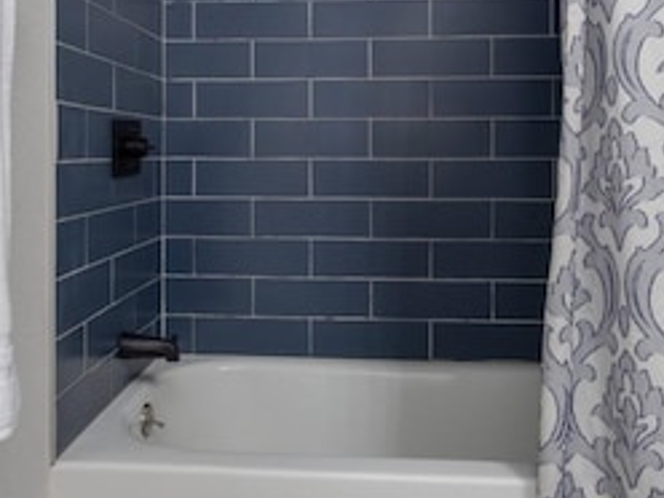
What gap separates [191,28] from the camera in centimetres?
241

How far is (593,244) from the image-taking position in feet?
5.35

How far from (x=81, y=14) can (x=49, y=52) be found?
0.67 ft

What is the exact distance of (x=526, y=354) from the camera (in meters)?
2.46

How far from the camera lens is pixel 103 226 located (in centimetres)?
196

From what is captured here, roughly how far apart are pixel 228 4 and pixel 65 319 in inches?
43.4

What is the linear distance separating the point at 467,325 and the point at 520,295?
17 centimetres

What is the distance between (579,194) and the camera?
162 cm

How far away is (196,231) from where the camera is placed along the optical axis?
2.47 metres

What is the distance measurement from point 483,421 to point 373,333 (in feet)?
1.25

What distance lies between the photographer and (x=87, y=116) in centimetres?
182

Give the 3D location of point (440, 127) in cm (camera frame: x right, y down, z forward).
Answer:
(30, -35, 239)

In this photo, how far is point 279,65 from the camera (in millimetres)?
2399

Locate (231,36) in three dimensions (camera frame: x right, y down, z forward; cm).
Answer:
(-29, -62, 240)

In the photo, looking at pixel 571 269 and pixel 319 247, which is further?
pixel 319 247

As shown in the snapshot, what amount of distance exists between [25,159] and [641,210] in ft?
3.64

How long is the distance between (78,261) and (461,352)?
1154mm

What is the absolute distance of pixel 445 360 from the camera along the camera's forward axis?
2472 millimetres

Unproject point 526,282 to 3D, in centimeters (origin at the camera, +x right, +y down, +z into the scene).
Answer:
(54, 9, 243)

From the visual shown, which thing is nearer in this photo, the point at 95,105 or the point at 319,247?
the point at 95,105
